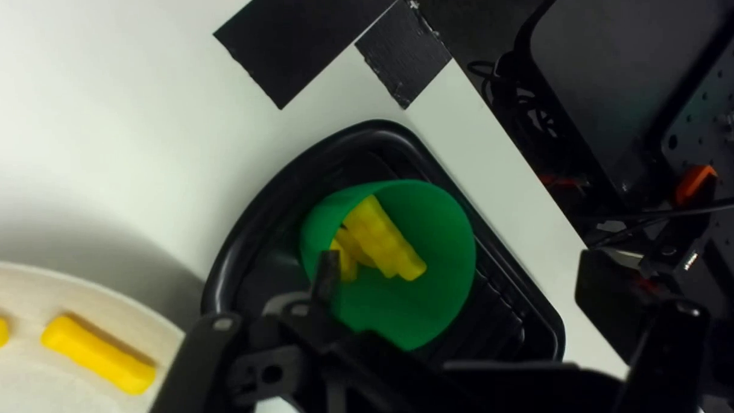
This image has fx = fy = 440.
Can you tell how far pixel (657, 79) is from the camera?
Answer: Close to 35.0 cm.
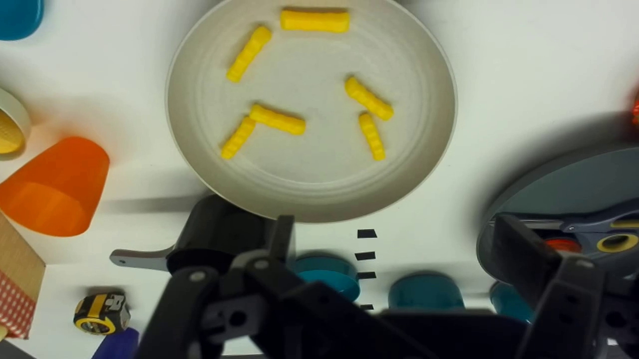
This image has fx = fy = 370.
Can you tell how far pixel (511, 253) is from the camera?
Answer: Close to 14.3 cm.
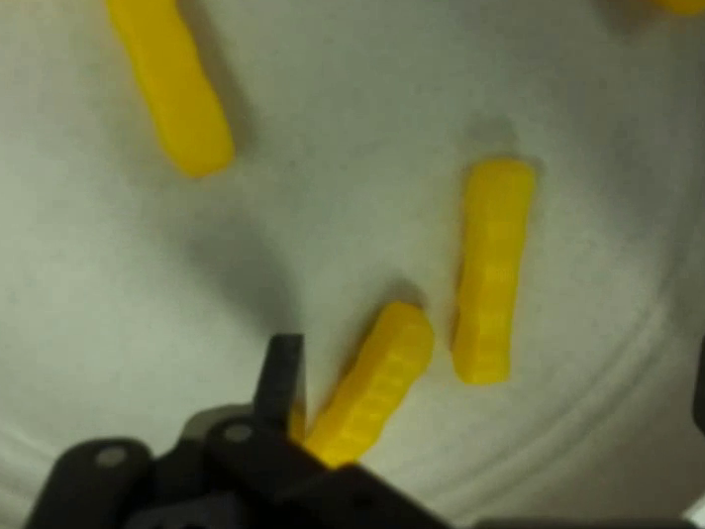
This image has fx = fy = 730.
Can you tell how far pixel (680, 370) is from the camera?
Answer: Close to 17.8 cm.
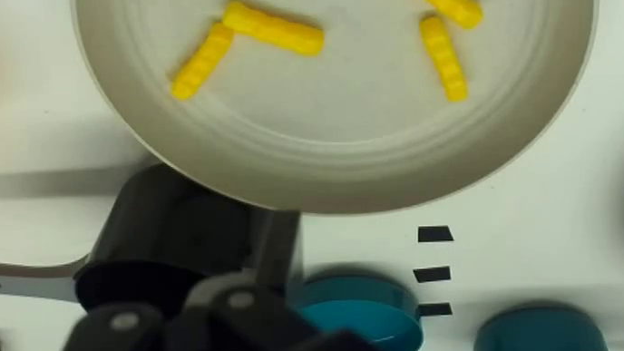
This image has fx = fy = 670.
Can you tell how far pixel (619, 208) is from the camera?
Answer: Close to 44.4 cm.
